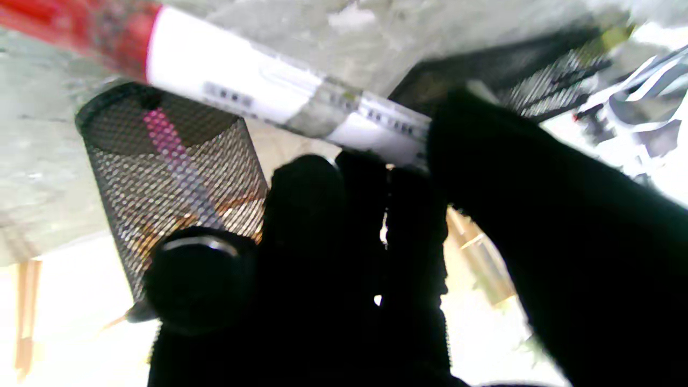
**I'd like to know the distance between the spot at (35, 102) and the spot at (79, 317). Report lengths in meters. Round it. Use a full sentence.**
The distance separating the spot at (35, 102) and the spot at (79, 317) is roughly 0.37 metres.

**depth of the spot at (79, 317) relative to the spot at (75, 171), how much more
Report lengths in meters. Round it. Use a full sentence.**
The offset in depth of the spot at (79, 317) relative to the spot at (75, 171) is 0.17 metres.

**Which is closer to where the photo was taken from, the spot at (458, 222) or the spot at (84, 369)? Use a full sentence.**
For the spot at (458, 222) versus the spot at (84, 369), closer to the camera is the spot at (84, 369).

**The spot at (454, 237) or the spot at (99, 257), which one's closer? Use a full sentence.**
Of the spot at (99, 257) and the spot at (454, 237), the camera is closer to the spot at (99, 257).

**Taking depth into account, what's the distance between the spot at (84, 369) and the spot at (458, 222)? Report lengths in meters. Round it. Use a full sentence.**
As the crow flies, the spot at (84, 369) to the spot at (458, 222) is 0.60 metres.

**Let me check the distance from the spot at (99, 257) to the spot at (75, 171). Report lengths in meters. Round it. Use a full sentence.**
The direct distance between the spot at (99, 257) and the spot at (75, 171) works out to 0.27 metres.

